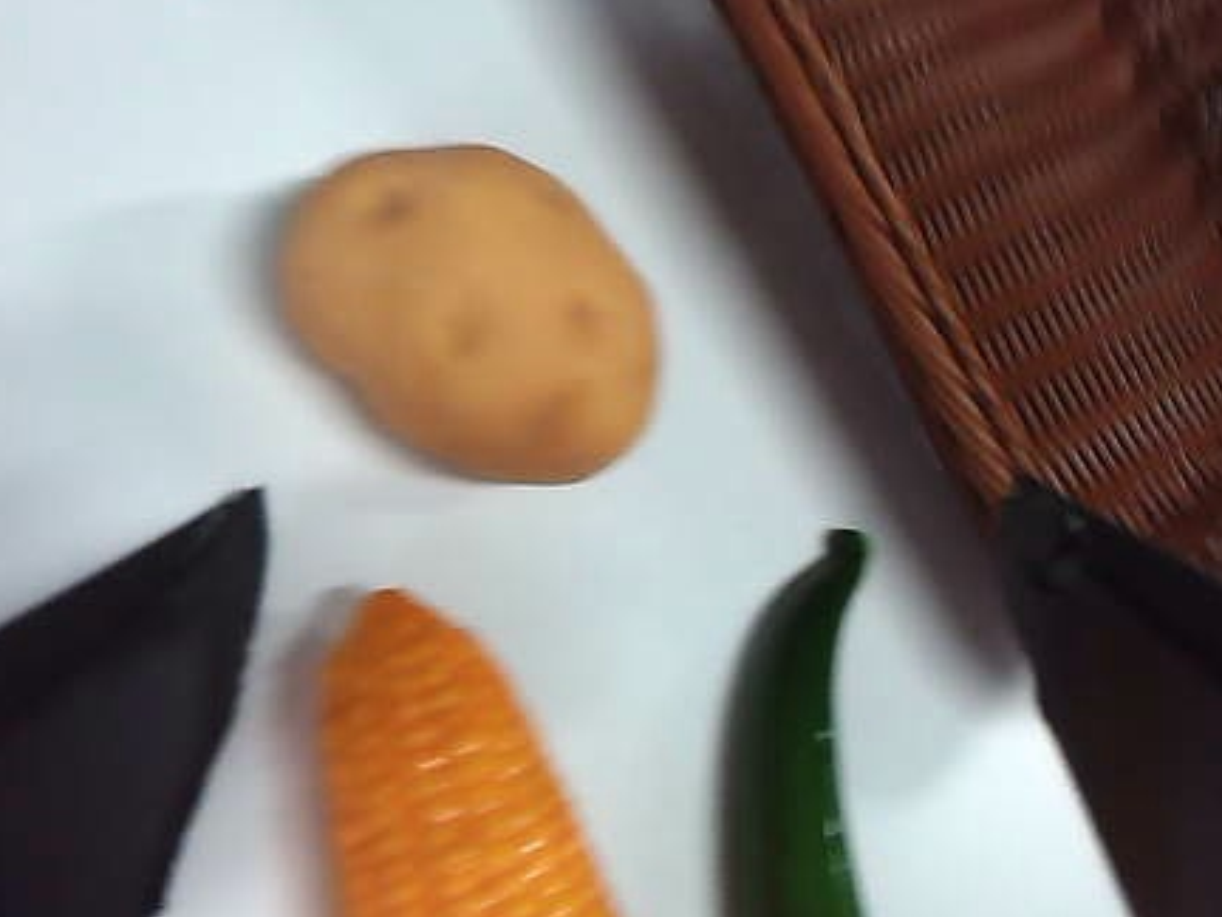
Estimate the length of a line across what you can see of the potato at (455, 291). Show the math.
Physical size ≈ 8.8 cm
Edge pixels: (337, 167), (617, 460)
Size in the image = √((617 - 337)² + (460 - 167)²) = 405 px
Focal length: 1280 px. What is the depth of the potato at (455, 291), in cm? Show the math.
Depth = focal length · physical size / size in the image = 1280 · 8.8 / 405 = 27.8 cm
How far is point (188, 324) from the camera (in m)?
0.300
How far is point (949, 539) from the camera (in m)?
0.377
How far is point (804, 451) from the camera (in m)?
0.366
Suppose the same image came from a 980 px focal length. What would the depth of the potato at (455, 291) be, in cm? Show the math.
Depth = focal length · physical size / size in the image = 980 · 8.8 / 405 = 21.3 cm
